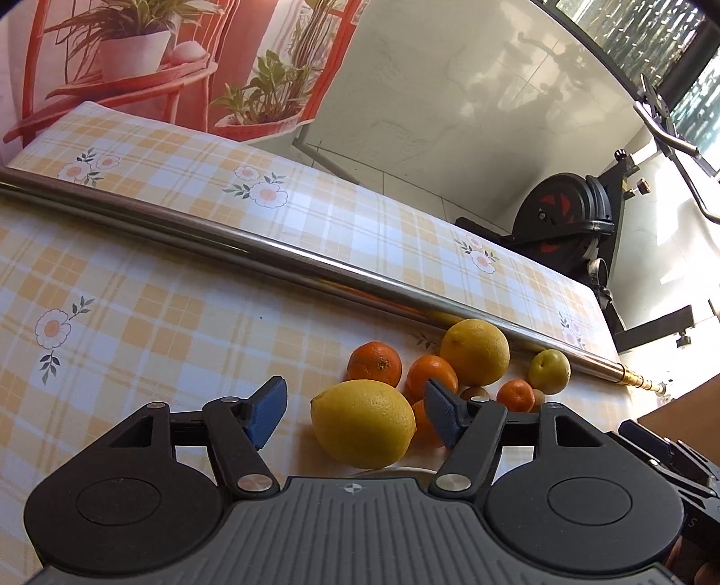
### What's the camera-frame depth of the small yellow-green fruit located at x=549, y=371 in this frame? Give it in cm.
28.7 cm

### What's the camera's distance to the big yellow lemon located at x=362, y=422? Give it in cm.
17.2 cm

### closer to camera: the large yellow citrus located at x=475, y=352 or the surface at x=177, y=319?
The surface at x=177, y=319

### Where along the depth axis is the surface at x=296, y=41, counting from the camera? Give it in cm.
65.4 cm

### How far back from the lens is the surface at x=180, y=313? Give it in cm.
21.2 cm

